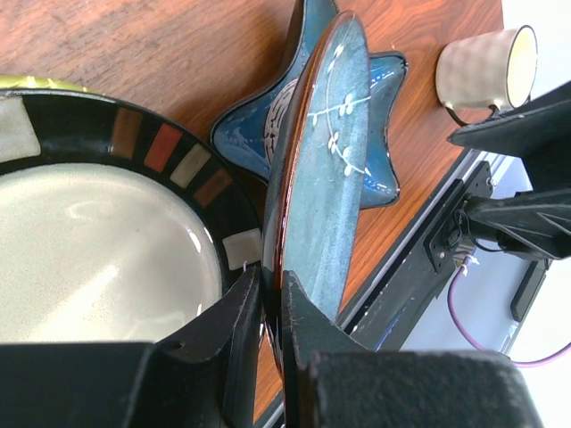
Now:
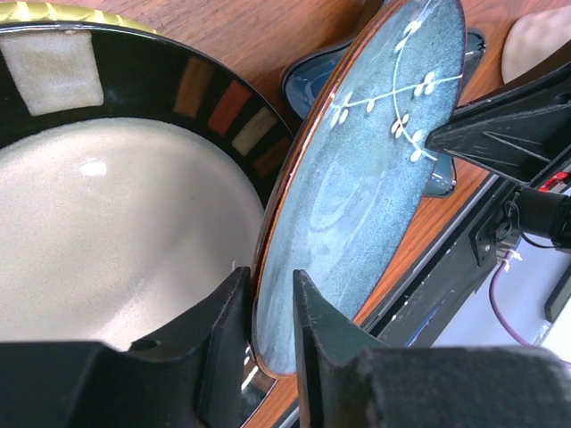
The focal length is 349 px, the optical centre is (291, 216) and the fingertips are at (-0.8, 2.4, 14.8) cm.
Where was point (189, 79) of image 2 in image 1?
[121, 127]
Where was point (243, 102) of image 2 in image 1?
[175, 142]
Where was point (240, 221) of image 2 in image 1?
[189, 248]
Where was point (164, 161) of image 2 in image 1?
[106, 199]
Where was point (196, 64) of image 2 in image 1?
[126, 114]
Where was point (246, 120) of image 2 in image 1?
[181, 157]
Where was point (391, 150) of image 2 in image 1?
[330, 165]
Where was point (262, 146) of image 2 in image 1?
[200, 178]
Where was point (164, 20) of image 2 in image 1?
[99, 69]
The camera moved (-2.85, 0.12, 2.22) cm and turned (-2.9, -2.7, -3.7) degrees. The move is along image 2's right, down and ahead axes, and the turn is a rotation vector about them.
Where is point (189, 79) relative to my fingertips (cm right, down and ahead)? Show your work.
Match in image 1: (121, 127)
Lens distortion: small
Without the rotation = (121, 127) rotated by (2.9, 2.7, 3.7) degrees = (145, 100)
Disparity in x = 145 − 189 = -44 px
Pixels from centre = 145 − 291 = -146 px
Depth = (focal length × move right − pixels from centre × move ahead) / disparity = (349 × (-2.85) − (-146) × 2.22) / (-44) = (-994.65 − (-324.12)) / (-44) = -670.53 / (-44) = 15.2 cm
Right of the camera = (x − centre x) × depth / focal length = (189 − 291) × 15.2 / 349 = -4.4 cm
Down from the camera = (y − centre y) × depth / focal length = (79 − 216) × 15.2 / 349 = -6.0 cm
From the fingertips = (right, down, depth) − fingertips = (-4.4, -6.0, 15.2) − (-0.8, 2.4, 14.8) = (-3.6, -8.4, 0.4) cm
Between the fingers? no
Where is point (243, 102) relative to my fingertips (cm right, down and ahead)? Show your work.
Match in image 1: (175, 142)
Lens distortion: small
Without the rotation = (175, 142) rotated by (2.9, 2.7, 3.7) degrees = (197, 118)
Disparity in x = 197 − 243 = -46 px
Pixels from centre = 197 − 291 = -94 px
Depth = (focal length × move right − pixels from centre × move ahead) / disparity = (349 × (-2.85) − (-94) × 2.22) / (-46) = (-994.65 − (-208.68)) / (-46) = -785.97 / (-46) = 17.1 cm
Right of the camera = (x − centre x) × depth / focal length = (243 − 291) × 17.1 / 349 = -2.4 cm
Down from the camera = (y − centre y) × depth / focal length = (102 − 216) × 17.1 / 349 = -5.6 cm
From the fingertips = (right, down, depth) − fingertips = (-2.4, -5.6, 17.1) − (-0.8, 2.4, 14.8) = (-1.6, -8.0, 2.3) cm
Between the fingers? no
